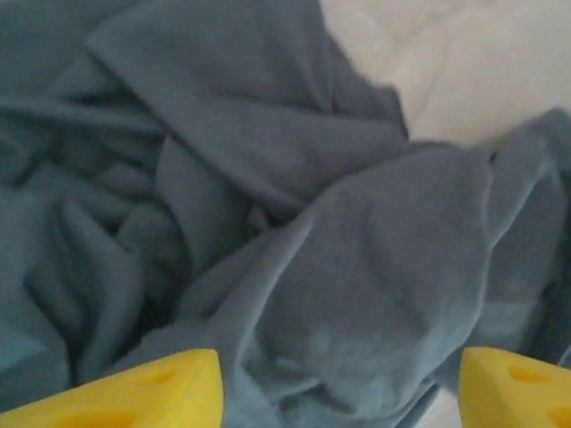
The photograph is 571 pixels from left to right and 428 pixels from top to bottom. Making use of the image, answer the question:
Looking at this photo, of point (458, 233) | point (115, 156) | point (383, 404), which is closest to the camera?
point (458, 233)

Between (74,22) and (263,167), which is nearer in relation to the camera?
(263,167)

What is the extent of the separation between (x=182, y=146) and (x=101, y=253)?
0.059m

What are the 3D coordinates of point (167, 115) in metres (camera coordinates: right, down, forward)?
(-0.052, -0.044, 0.237)

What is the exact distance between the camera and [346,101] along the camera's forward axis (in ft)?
0.843

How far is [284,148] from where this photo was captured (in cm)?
23.1

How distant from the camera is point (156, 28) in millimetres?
238

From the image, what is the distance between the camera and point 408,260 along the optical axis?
0.672 ft

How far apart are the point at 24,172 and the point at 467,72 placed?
24.2 cm

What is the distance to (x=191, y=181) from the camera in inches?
9.17

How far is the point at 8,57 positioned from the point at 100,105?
49 mm

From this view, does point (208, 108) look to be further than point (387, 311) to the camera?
Yes

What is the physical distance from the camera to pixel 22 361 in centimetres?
20.1

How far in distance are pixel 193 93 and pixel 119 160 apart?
0.047 m

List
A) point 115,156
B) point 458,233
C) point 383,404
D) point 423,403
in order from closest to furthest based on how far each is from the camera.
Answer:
1. point 458,233
2. point 383,404
3. point 115,156
4. point 423,403

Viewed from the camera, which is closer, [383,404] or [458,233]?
[458,233]

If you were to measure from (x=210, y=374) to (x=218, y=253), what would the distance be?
145mm

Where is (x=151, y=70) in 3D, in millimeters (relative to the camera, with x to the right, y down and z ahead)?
(-60, -64, 238)

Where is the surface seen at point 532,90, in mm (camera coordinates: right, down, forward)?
(155, -77, 314)

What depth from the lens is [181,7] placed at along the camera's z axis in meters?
0.236

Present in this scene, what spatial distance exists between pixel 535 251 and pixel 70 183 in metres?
0.214

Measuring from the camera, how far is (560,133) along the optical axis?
28.3 centimetres

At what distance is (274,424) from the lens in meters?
0.213
